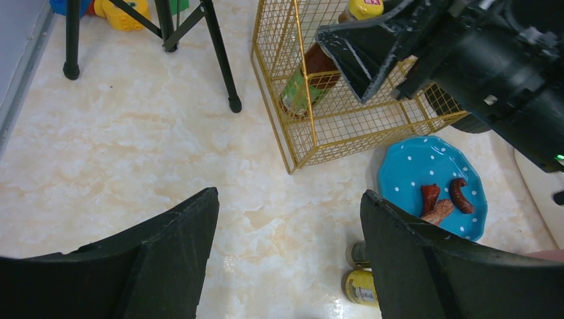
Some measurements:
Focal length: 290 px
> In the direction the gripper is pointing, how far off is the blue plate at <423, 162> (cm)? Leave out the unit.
23.0
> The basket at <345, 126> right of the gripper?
Yep.
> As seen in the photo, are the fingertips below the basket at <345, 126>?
Yep.
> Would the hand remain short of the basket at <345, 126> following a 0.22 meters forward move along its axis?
Yep.
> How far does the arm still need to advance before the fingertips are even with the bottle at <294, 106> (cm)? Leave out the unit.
23.5
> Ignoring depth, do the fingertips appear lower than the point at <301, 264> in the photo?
Nope.
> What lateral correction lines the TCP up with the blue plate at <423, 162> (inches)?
right by 9.2
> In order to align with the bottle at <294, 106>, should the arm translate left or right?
right
